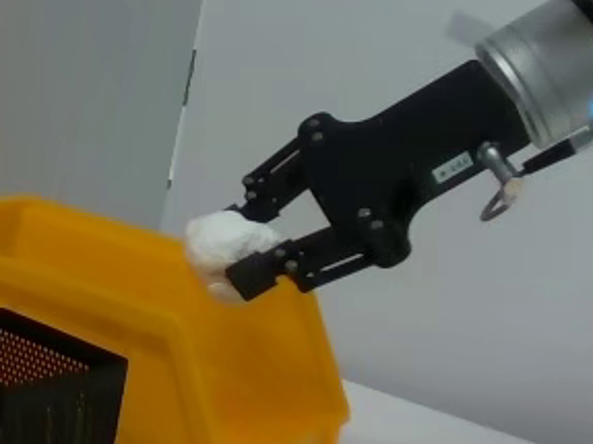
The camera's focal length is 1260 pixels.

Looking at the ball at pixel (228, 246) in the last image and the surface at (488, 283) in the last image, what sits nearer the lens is the ball at pixel (228, 246) in the last image.
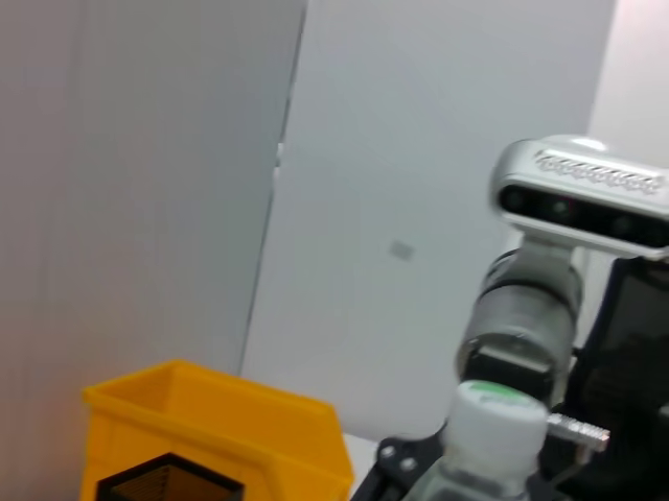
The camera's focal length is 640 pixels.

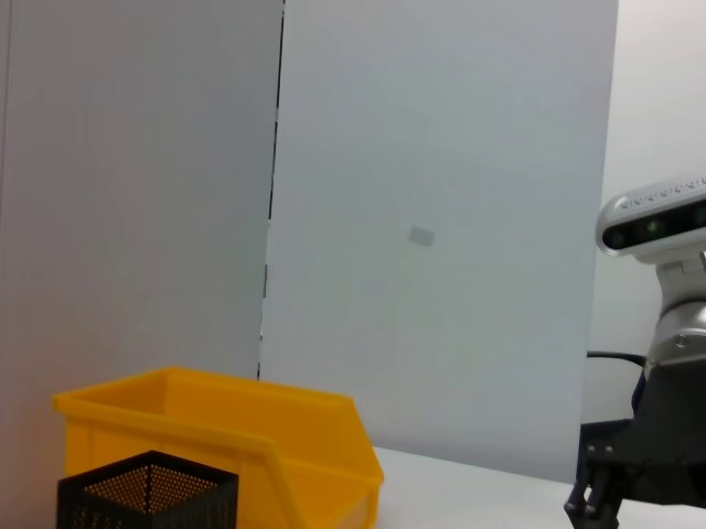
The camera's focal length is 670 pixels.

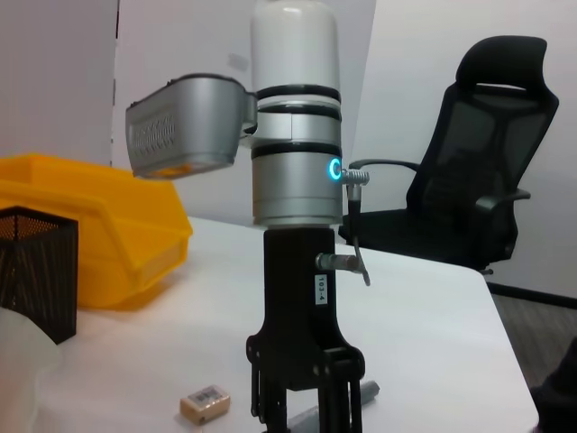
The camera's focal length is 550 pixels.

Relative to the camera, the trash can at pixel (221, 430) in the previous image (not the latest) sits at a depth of four hundred forty-four millimetres.
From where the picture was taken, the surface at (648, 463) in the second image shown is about one thousand seven hundred sixty-two millimetres away.
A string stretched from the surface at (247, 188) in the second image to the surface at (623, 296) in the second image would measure one thousand eight hundred thirteen millimetres.
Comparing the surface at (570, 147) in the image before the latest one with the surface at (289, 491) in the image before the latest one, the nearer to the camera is the surface at (289, 491) in the image before the latest one.
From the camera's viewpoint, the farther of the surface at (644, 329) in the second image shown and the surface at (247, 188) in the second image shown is the surface at (644, 329) in the second image shown.
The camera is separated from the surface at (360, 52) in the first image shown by nine hundred fifteen millimetres.
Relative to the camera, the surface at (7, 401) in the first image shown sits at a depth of four hundred thirty millimetres.
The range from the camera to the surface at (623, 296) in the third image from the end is two thousand two hundred twenty-eight millimetres.
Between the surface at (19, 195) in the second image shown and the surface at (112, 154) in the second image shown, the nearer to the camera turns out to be the surface at (19, 195) in the second image shown.
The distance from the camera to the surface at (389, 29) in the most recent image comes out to two thousand four hundred ninety-two millimetres.
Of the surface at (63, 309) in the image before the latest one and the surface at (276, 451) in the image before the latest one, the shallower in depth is the surface at (276, 451) in the image before the latest one.
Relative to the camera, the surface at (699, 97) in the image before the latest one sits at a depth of two thousand three hundred two millimetres.
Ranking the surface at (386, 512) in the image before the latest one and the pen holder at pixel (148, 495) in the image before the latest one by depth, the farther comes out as the surface at (386, 512) in the image before the latest one.
